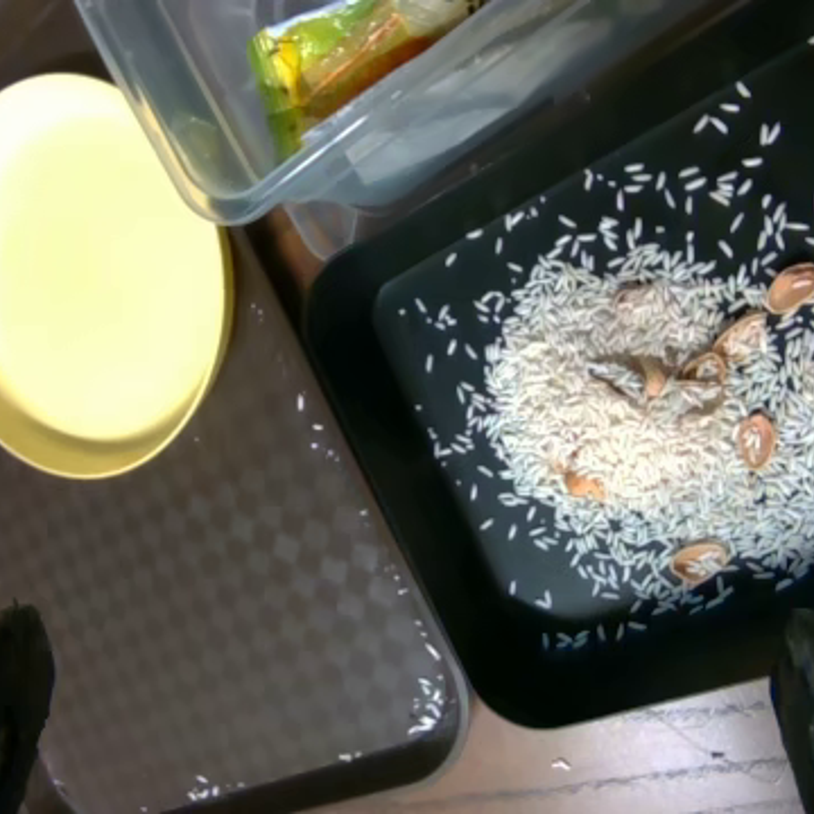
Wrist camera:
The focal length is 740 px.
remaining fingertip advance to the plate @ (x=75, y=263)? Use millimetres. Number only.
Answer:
280
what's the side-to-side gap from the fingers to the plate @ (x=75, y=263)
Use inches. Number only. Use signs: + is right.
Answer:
-6.4
